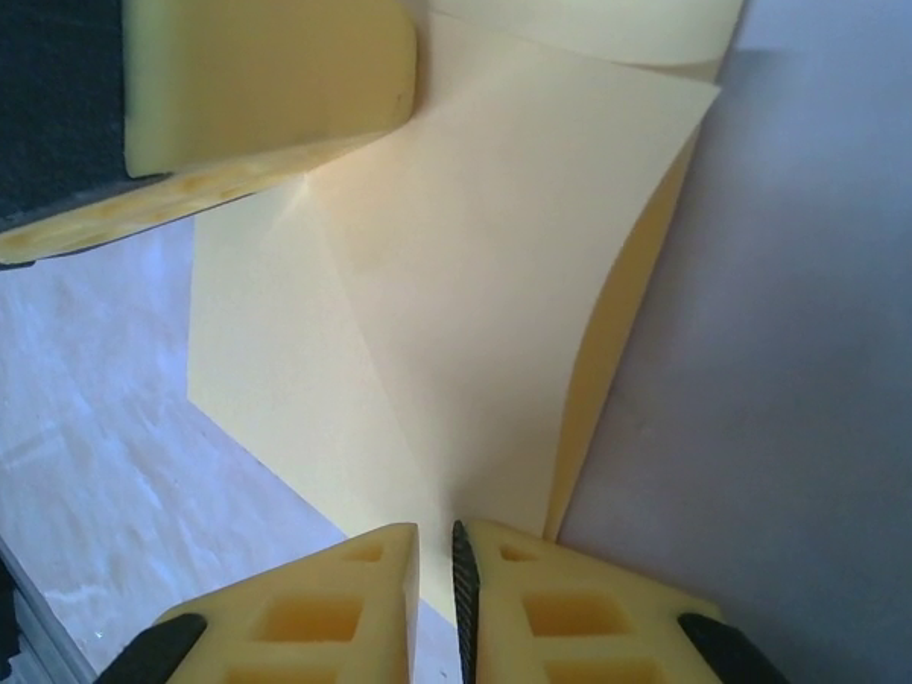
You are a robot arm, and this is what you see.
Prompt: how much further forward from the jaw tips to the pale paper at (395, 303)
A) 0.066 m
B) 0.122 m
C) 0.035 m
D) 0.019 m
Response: D) 0.019 m

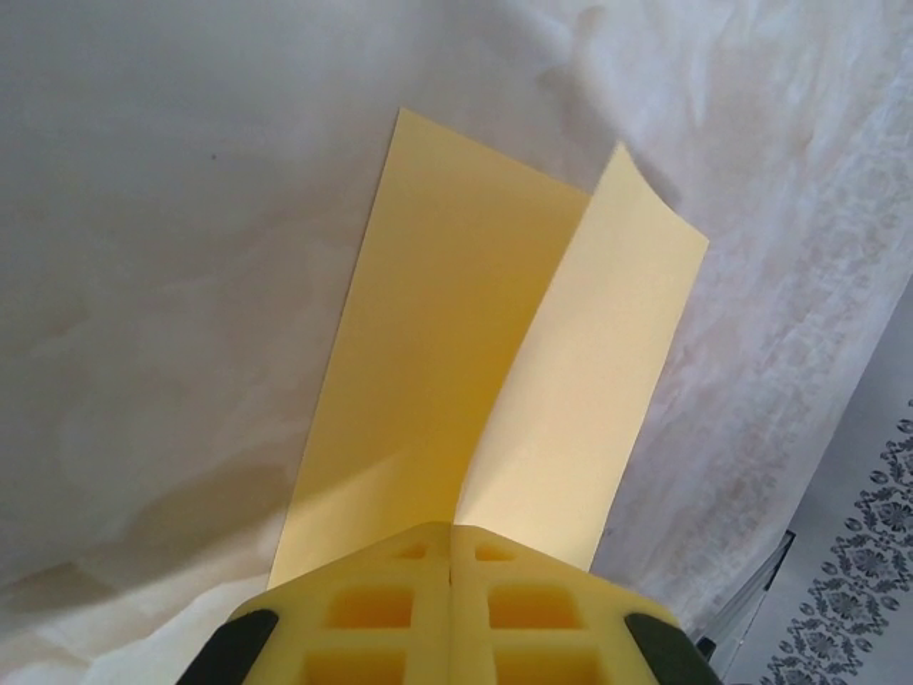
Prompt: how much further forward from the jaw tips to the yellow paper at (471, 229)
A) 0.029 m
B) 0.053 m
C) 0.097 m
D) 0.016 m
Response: A) 0.029 m

